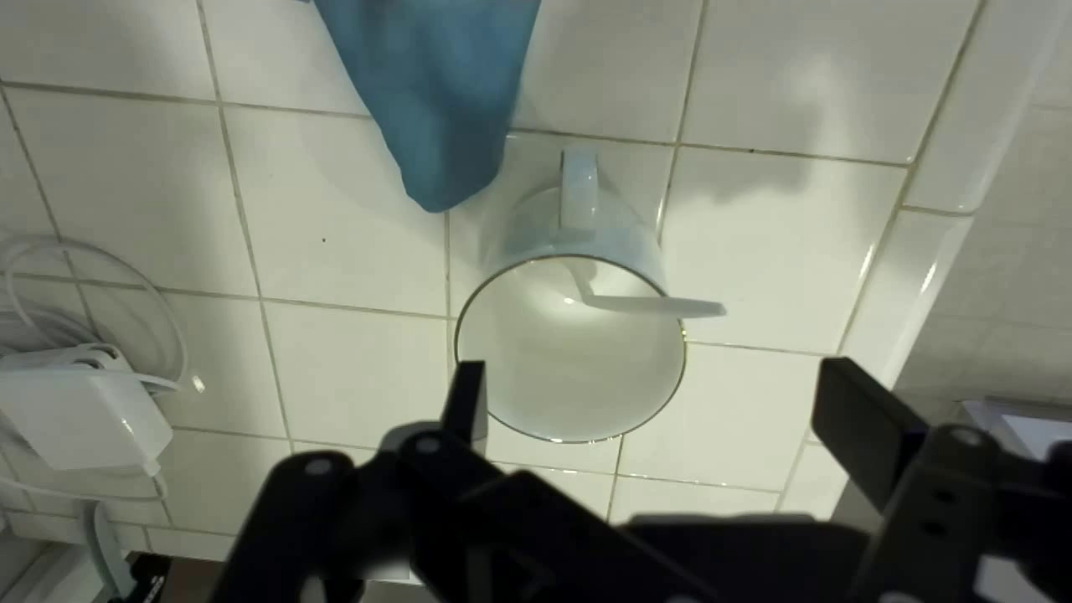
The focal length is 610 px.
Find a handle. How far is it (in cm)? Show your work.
Pixel: (579, 199)
Edges: (578, 229), (580, 146)
Size in the image = √((580 − 578)² + (229 − 146)²) = 83 px
Physical size ≈ 3.1 cm
Depth = focal length × physical size ÷ size in the image = 610 × 3.1 ÷ 83 = 22.8 cm
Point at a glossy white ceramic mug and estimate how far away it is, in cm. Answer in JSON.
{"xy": [571, 316], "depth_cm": 31.6}
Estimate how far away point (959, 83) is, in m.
0.27
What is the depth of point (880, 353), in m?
0.34
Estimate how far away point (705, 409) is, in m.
0.37
